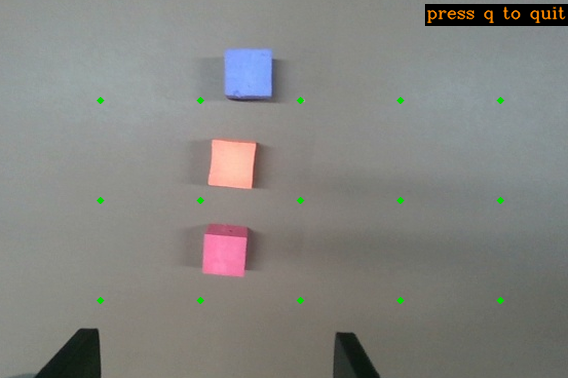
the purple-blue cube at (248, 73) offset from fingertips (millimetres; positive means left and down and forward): -17, -201, 371
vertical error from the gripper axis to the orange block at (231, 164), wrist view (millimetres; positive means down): -84
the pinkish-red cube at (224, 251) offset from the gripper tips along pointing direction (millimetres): 398
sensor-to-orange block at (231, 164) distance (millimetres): 541
